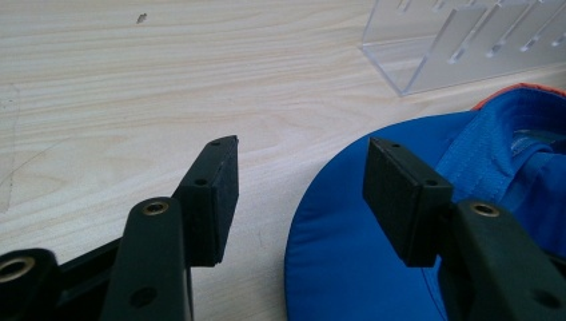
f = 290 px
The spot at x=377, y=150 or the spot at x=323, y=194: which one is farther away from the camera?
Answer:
spot at x=323, y=194
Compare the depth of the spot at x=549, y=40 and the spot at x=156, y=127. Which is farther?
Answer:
spot at x=549, y=40
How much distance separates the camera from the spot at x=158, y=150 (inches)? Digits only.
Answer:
6.5
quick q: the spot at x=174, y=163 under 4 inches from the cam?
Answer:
no
